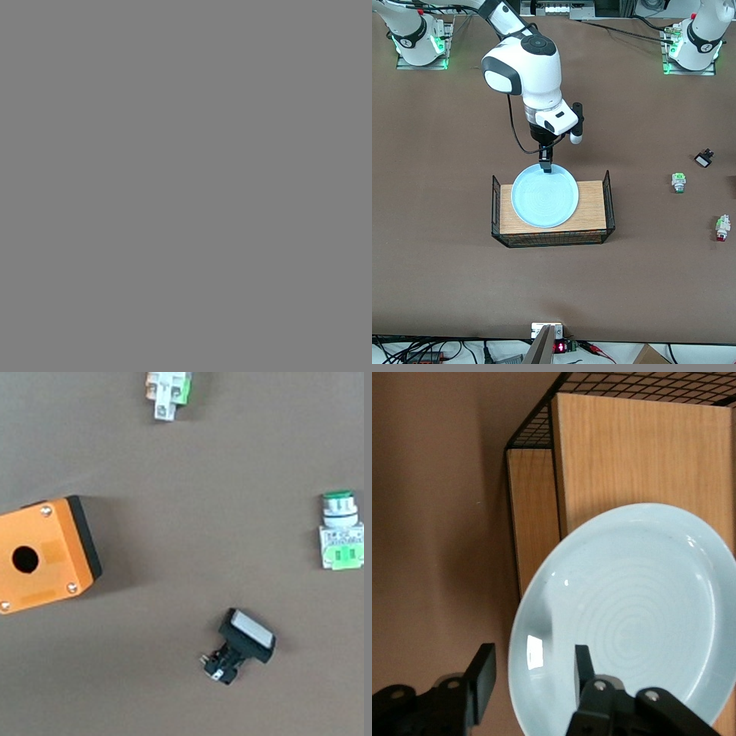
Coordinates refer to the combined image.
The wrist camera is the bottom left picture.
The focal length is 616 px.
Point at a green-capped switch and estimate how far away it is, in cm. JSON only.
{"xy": [341, 529], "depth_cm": 51.1}
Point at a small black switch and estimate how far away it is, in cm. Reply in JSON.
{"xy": [238, 644], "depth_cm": 51.8}
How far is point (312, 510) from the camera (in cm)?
53.5
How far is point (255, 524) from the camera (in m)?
0.538
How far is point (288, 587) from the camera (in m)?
0.547
